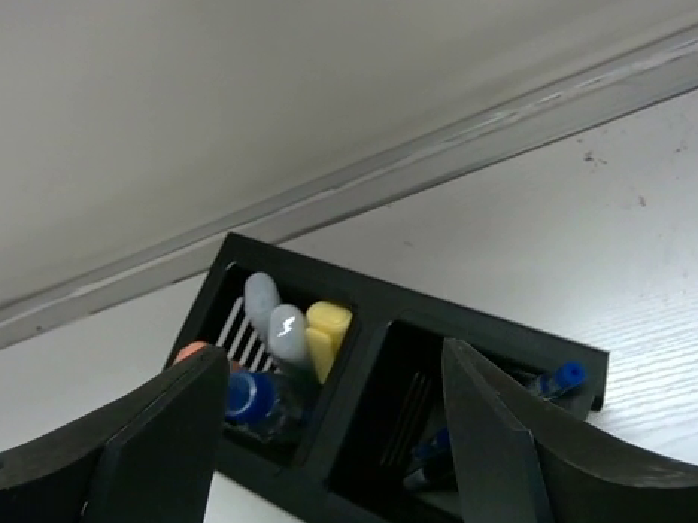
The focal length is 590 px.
Question: Could you tell me how far apart the yellow marker @ (325, 327) and the spot at pixel (313, 513) really are? No need to be exact.
Answer: 0.08 m or so.

Question: Which is the closer of the two, the blue-capped pen @ (561, 380) or the organiser box @ (442, 310)?
Answer: The closer one is the blue-capped pen.

Question: Between the yellow marker @ (325, 327) and the spot at pixel (504, 395), which is nearer the lens?
Answer: Going with the spot at pixel (504, 395).

Question: Tell me if the spot at pixel (495, 85) is nearer to the camera than 0.2 m.
Answer: No

Question: distance camera the spot at pixel (97, 85)
No need to be exact.
Answer: 0.33 m, roughly.

Question: Based on this photo, what's the distance between the blue-capped pen @ (561, 380) and the organiser box @ (442, 310)? No need to be exact.
Answer: Close to 0.06 m.

Question: Find the real distance, not the image one, between the spot at pixel (504, 395) and the spot at pixel (636, 344). No need to be exact.
Answer: They're about 0.27 m apart.

